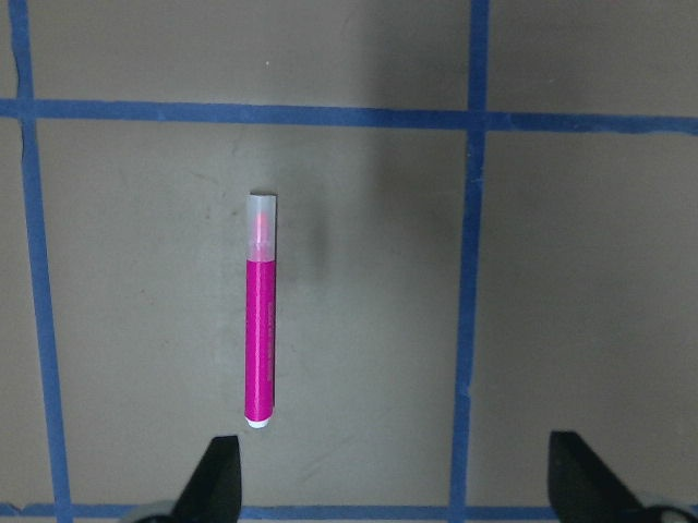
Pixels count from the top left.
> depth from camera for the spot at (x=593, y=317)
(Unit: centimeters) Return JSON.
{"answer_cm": 29.5}
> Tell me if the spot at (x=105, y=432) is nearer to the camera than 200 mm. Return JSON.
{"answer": false}
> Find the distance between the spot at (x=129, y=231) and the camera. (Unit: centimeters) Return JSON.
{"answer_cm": 28.0}
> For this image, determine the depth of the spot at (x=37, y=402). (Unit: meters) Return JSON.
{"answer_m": 0.298}
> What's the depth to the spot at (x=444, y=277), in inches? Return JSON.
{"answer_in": 11.4}
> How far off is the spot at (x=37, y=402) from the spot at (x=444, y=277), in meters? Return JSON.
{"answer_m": 0.250}
